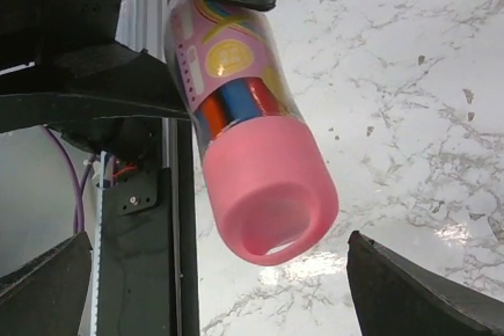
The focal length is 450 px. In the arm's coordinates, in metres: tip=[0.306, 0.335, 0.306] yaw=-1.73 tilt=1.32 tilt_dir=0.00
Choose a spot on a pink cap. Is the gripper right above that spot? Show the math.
Pink cap: pixel (267, 195)
Spot straight below the gripper: (218, 247)
Gap right in the image ≈ 0.021 m
Gap up in the image ≈ 0.012 m
Image right, in the arm's axes = (cos(yaw), sin(yaw)) = (cos(-1.73), sin(-1.73)) = (-0.159, -0.987)
Image up, in the arm's axes = (-sin(yaw), cos(yaw)) = (0.987, -0.159)
Move = gap right × image right + gap up × image up = 0.021 × (-0.159, -0.987) + 0.012 × (0.987, -0.159) = (0.009, -0.023) m
New position = tip + move = (0.306, 0.335) + (0.009, -0.023) = (0.315, 0.312) m
Length of the move = √(0.009² + (-0.023)²) = 0.025 m
Lined up (within 0.02 m)? 0.025 ≥ 0.02, so no
